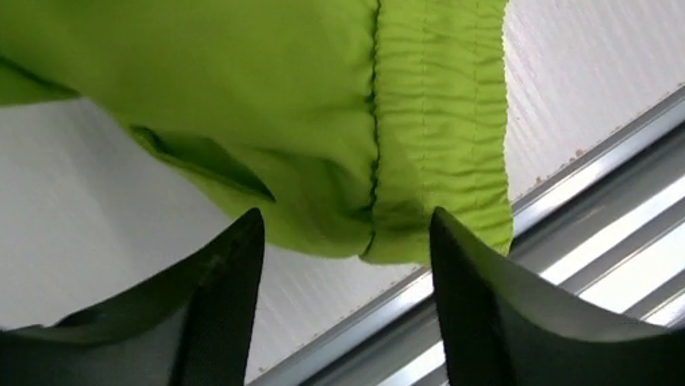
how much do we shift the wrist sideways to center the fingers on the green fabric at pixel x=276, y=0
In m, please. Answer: 0.019 m to the left
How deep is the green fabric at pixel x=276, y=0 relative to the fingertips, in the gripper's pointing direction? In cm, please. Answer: Around 4.8 cm
